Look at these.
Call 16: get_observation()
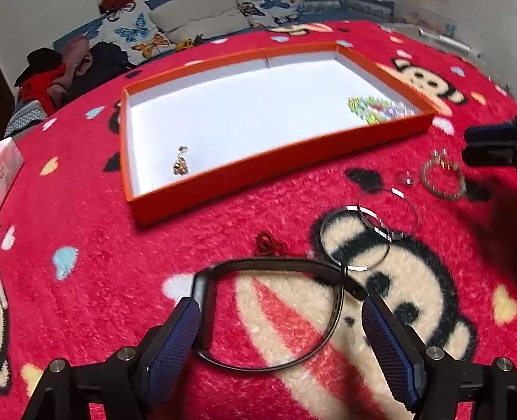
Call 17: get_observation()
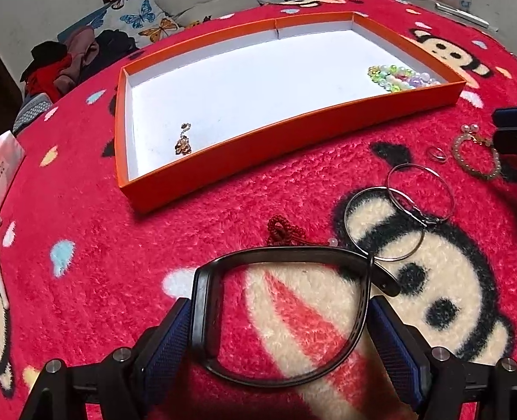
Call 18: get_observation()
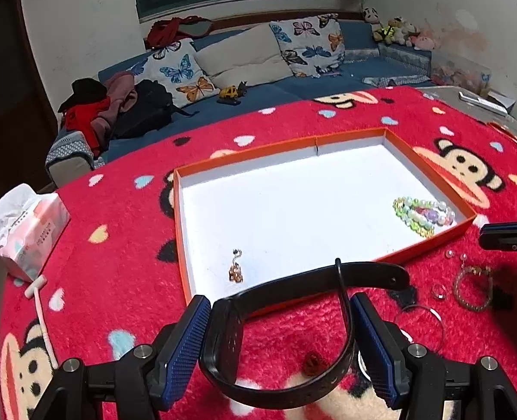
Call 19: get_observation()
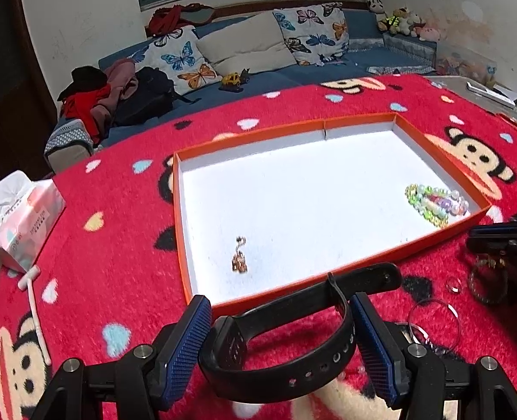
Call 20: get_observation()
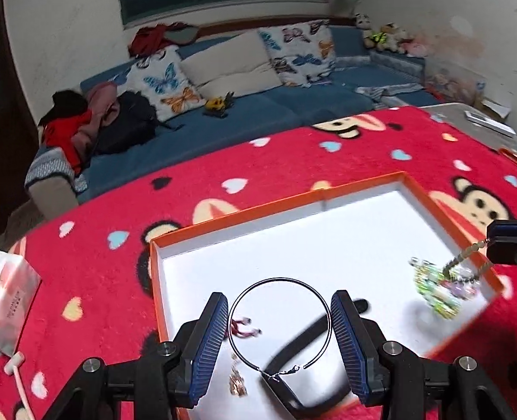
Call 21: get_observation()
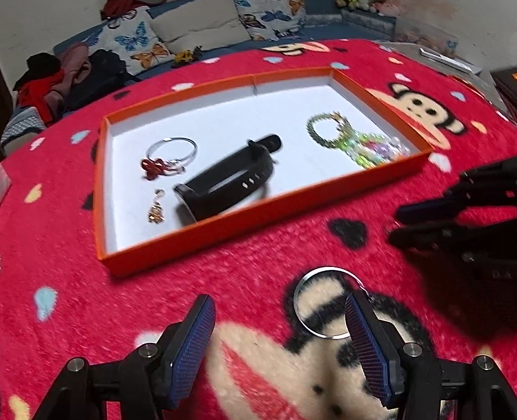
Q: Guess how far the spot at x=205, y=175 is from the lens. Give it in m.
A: 0.210
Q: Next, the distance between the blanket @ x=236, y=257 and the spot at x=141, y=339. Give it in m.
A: 0.088
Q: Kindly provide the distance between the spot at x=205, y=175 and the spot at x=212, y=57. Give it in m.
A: 1.418
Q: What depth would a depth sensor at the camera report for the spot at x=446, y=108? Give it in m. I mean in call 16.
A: 0.273
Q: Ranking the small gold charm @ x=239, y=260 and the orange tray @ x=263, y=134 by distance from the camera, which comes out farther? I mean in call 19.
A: orange tray
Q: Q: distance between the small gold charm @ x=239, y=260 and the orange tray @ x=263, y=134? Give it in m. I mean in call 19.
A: 0.157
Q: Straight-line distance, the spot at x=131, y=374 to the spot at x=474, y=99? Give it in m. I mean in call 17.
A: 0.349
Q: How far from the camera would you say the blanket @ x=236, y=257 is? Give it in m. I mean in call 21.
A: 0.182
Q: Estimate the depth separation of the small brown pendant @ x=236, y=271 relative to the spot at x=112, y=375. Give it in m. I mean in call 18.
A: 0.171
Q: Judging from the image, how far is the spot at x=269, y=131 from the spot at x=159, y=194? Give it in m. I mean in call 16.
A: 0.122
